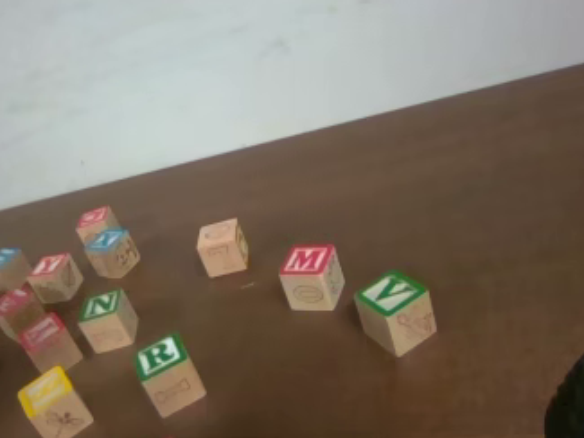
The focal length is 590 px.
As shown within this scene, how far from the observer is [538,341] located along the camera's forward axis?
0.32m

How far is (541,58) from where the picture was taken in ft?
1.90

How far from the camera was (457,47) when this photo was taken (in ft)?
1.89

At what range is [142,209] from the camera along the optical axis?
58.8 cm

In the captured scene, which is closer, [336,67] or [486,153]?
[486,153]

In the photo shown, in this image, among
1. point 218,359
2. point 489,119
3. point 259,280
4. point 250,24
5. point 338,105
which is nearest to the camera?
point 218,359

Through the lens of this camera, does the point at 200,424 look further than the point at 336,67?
No

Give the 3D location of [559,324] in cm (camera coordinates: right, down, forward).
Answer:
(13.8, 5.5, 32.4)

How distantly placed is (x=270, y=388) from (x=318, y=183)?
9.09 inches

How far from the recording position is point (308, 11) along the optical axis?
0.56 m

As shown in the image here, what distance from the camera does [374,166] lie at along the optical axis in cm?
52.6

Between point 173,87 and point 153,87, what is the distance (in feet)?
0.07

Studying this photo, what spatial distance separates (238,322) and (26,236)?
0.34 m

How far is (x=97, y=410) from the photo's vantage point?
1.176 feet

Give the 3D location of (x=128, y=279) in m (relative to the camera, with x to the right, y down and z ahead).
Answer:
(-0.139, 0.051, 0.483)

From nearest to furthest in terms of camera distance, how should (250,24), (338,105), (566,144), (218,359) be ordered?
(218,359)
(566,144)
(250,24)
(338,105)

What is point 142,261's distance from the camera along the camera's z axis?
1.641 feet

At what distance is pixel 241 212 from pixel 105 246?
0.12 meters

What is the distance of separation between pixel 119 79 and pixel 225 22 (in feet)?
0.44

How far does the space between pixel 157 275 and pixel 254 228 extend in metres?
0.09

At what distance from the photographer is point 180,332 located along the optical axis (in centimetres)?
40.2

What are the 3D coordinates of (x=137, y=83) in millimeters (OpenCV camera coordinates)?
(-167, -146, 611)
